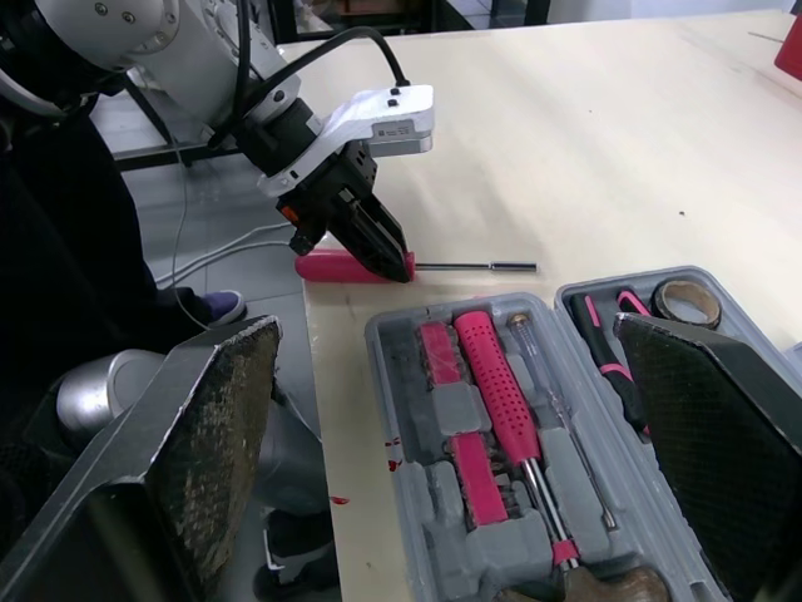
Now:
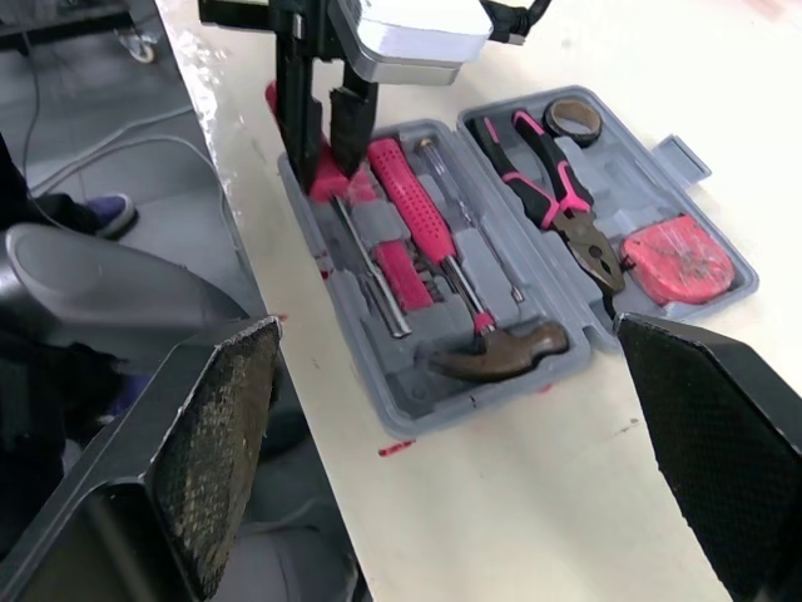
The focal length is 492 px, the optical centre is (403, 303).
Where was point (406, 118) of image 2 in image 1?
[502, 291]
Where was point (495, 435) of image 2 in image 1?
out of view
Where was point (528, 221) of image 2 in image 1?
[627, 426]
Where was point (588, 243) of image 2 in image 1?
hidden
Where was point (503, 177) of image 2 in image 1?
[601, 368]
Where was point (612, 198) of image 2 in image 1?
hidden
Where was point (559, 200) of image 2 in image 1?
hidden
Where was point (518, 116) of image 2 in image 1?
[623, 295]
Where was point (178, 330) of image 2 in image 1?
hidden
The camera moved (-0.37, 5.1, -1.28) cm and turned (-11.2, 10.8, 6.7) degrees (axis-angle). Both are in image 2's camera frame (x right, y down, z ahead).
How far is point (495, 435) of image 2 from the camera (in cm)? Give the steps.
Match in image 1: out of view, so can't triangulate
Depth ≈ 24.7 cm
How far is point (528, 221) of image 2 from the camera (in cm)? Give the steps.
Match in image 1: (627, 426)
Lens distortion: small
Without the rotation = (627, 426) rotated by (11.2, -10.8, -6.7) degrees = (525, 303)
Disparity in y = 303 - 221 = 82 px
Pixels from centre = 303 - 303 = 0 px
Depth = (focal length · move down - pixels from centre · move ahead) / disparity = (492 · 5.1 - 0 · (-1.28)) / 82 = (2509.2 - 0) / 82 = 2509.2 / 82 = 30.6 cm
